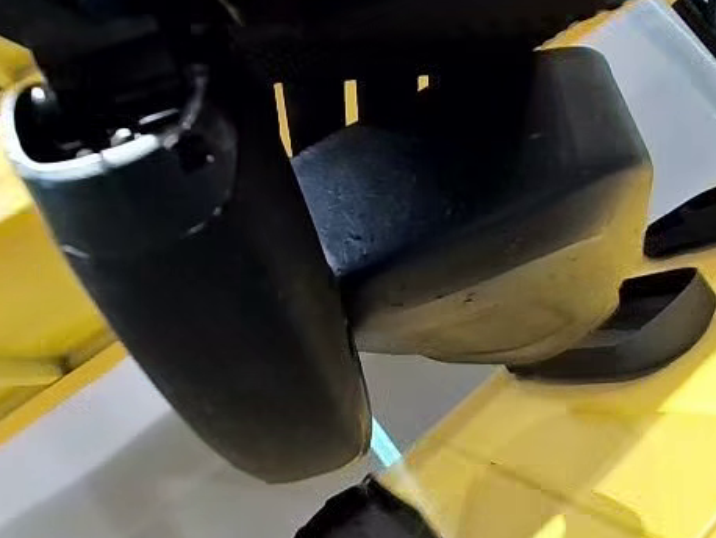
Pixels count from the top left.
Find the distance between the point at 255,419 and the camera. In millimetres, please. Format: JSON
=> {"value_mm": 74}
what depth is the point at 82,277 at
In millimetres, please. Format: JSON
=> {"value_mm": 60}
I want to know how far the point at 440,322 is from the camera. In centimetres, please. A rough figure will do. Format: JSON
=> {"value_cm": 8}
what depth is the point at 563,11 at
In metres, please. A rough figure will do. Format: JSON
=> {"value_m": 0.06}
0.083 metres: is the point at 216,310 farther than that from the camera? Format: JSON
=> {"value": false}
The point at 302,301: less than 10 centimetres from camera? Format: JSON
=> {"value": true}
